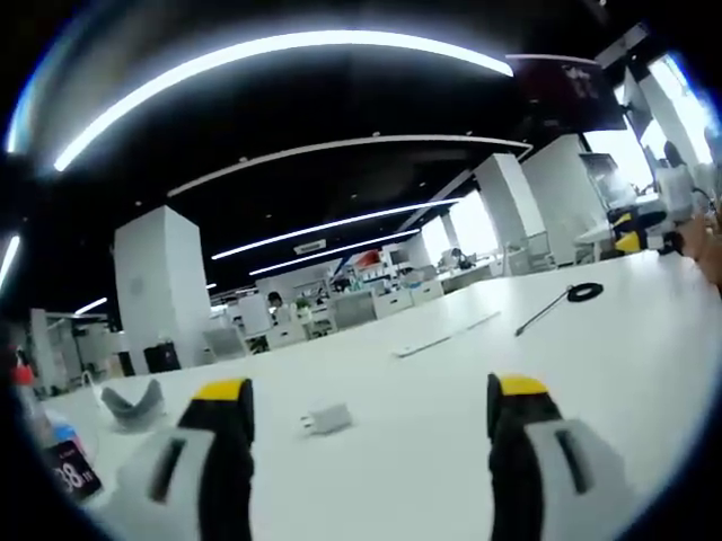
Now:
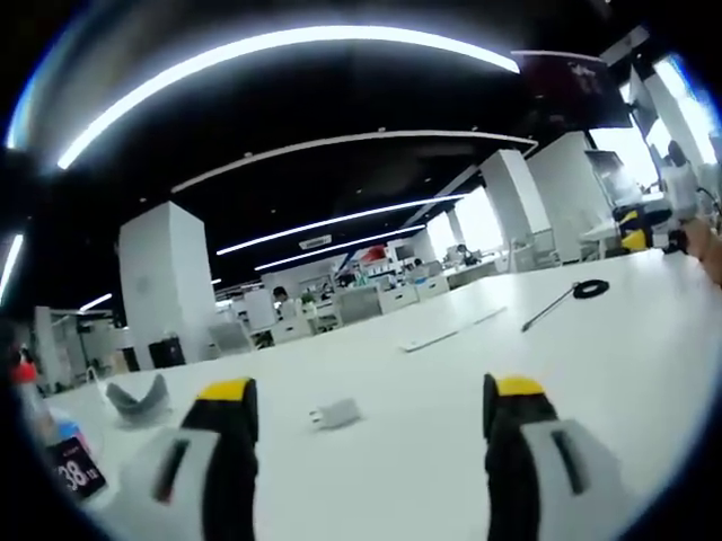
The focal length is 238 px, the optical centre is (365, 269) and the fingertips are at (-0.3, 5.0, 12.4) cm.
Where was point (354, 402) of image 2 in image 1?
[346, 408]
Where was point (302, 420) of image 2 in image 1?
[294, 426]
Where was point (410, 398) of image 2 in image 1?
[402, 404]
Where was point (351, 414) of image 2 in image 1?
[342, 419]
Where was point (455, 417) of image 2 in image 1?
[447, 423]
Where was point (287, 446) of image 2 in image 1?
[281, 450]
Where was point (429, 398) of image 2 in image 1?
[421, 404]
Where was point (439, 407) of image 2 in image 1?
[431, 413]
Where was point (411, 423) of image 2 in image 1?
[403, 429]
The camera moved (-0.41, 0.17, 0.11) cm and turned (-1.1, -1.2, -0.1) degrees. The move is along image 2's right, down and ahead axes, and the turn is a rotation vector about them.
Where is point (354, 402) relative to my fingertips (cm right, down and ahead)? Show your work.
In image 1: (346, 408)
Lens distortion: too large to triangulate
Depth: about 26.5 cm
Right of the camera: about -1.3 cm
Down from the camera: about 16.7 cm
From the fingertips = (right, down, depth) - fingertips = (-1.3, 16.7, 26.5) - (-0.3, 5.0, 12.4) = (-1.0, 11.7, 14.1) cm
Between the fingers? no
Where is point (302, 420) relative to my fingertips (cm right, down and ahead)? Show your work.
In image 1: (294, 426)
Lens distortion: too large to triangulate
Depth: about 28.4 cm
Right of the camera: about -9.0 cm
Down from the camera: about 21.8 cm
From the fingertips = (right, down, depth) - fingertips = (-9.0, 21.8, 28.4) - (-0.3, 5.0, 12.4) = (-8.7, 16.8, 16.0) cm
Between the fingers? no
